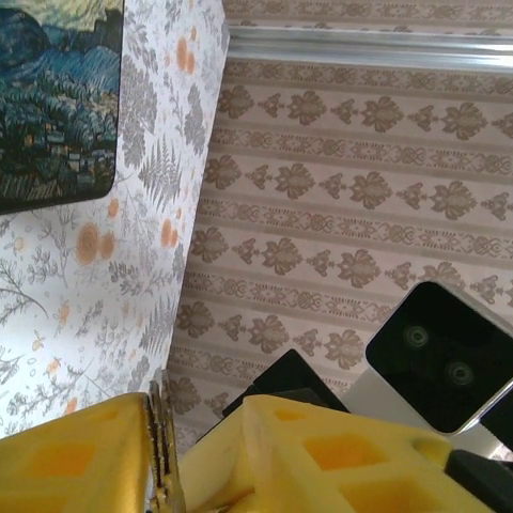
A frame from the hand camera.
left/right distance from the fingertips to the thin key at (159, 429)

left: 1.2 cm

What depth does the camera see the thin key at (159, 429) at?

8.4 cm

